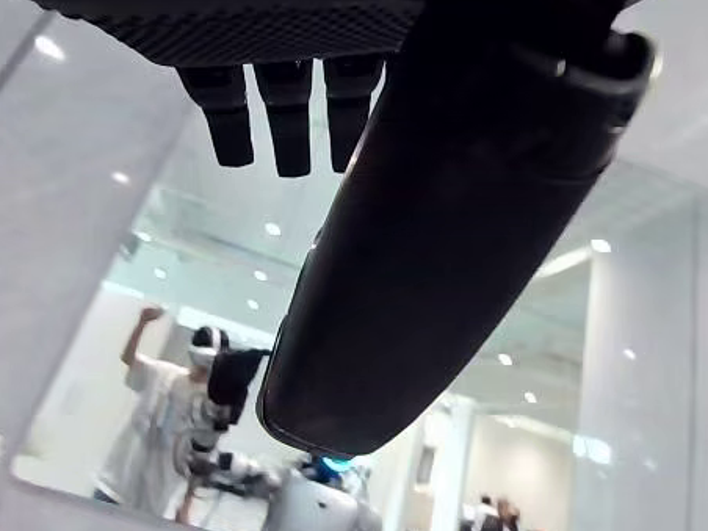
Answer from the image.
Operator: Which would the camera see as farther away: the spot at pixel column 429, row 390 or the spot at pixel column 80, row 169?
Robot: the spot at pixel column 80, row 169
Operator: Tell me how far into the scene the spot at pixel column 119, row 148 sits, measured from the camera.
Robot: around 24.5 inches
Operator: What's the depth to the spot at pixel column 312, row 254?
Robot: around 2.6 inches
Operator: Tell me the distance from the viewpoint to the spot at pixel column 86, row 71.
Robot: around 25.2 inches
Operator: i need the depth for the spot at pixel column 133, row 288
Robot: around 22.9 inches
